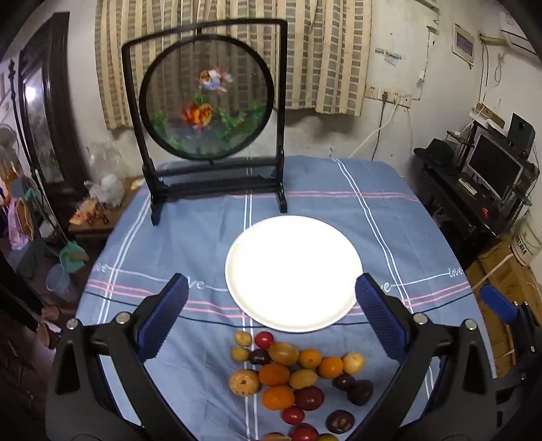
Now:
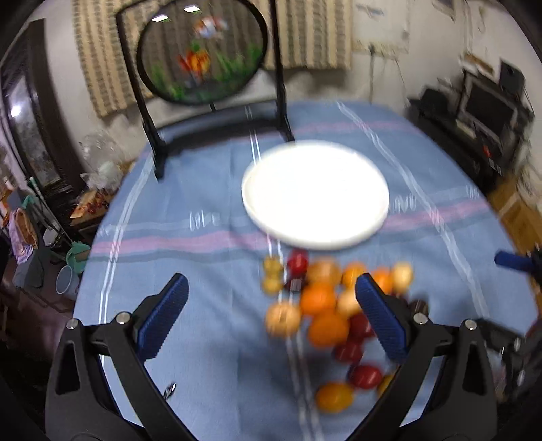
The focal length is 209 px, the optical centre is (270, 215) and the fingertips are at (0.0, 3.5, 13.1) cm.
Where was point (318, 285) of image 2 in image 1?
[277, 361]
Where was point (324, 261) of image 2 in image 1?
[287, 342]
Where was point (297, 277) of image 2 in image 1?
[261, 352]
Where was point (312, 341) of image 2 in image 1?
[265, 404]
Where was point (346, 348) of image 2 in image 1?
[290, 412]
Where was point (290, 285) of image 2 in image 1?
[254, 357]
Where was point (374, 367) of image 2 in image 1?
[311, 430]
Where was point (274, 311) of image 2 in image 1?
[238, 374]
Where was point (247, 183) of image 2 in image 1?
[231, 256]
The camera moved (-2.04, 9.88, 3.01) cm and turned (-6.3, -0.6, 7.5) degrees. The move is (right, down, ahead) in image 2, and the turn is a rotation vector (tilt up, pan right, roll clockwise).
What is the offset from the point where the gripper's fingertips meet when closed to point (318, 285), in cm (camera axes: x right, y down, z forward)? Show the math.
In image 1: (277, 361)
Lens distortion: too large to triangulate
Depth by eye ~ 23.2 cm
Right of the camera ~ 5.6 cm
Down from the camera ~ 8.3 cm
Offset = (right, down, depth) - fingertips = (5.6, 8.3, 23.2) - (0.0, 3.5, 13.1) = (5.6, 4.8, 10.1) cm
Would the fingertips close on that exact spot? no
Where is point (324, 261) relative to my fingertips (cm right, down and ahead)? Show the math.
In image 1: (287, 342)
Lens distortion: too large to triangulate
Depth by eye ~ 24.8 cm
Right of the camera ~ 6.7 cm
Down from the camera ~ 5.7 cm
Offset = (right, down, depth) - fingertips = (6.7, 5.7, 24.8) - (0.0, 3.5, 13.1) = (6.7, 2.2, 11.7) cm
Would the fingertips close on that exact spot? no
